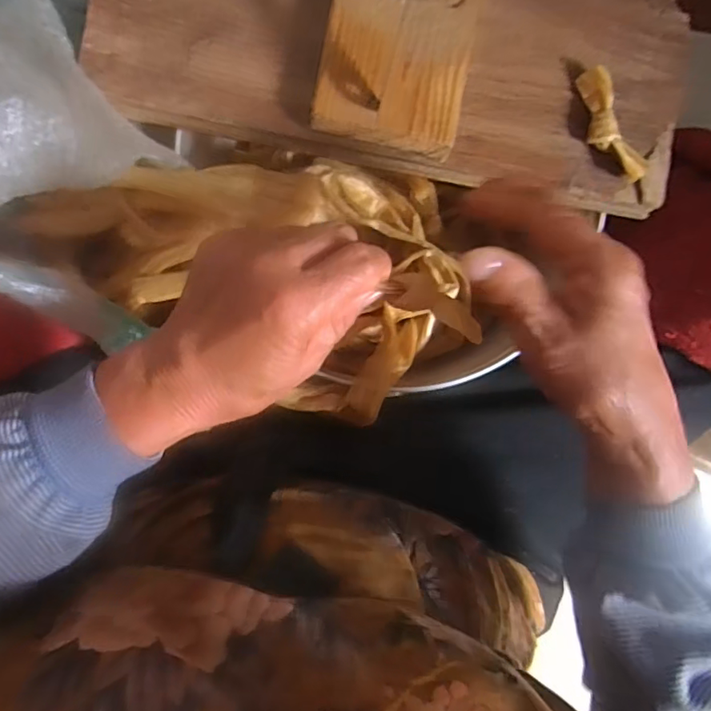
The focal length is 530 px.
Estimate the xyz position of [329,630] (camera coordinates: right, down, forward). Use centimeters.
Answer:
(-1.2, 12.3, 23.7)

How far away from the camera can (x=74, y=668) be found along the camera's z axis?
0.20m

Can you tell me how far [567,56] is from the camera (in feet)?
1.18

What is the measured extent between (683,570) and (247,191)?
31.8 cm

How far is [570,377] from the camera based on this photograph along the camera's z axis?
23.6cm

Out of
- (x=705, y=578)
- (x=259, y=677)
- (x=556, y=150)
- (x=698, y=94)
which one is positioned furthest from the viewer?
(x=698, y=94)

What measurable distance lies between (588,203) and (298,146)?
202 millimetres

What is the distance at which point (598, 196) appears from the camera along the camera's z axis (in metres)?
0.37

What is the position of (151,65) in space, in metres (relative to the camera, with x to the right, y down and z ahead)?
(-0.125, -0.177, 0.325)

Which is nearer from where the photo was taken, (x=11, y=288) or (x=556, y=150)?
(x=11, y=288)

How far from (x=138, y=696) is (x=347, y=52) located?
340mm

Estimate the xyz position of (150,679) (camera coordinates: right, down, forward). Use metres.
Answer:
(-0.077, 0.121, 0.199)

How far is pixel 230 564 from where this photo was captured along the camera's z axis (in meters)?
0.27

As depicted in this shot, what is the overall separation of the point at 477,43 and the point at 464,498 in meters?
0.31

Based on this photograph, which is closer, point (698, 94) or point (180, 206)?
point (180, 206)

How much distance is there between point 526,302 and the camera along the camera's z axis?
24.0cm

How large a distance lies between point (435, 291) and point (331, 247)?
0.07m

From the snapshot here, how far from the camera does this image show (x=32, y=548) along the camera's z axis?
233mm

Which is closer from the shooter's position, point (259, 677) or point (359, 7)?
point (259, 677)

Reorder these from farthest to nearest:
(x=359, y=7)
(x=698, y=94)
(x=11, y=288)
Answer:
1. (x=698, y=94)
2. (x=359, y=7)
3. (x=11, y=288)

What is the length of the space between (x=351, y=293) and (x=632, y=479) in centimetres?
15.7

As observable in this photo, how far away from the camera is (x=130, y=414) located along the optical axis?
0.24 meters

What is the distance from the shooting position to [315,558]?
0.28 metres
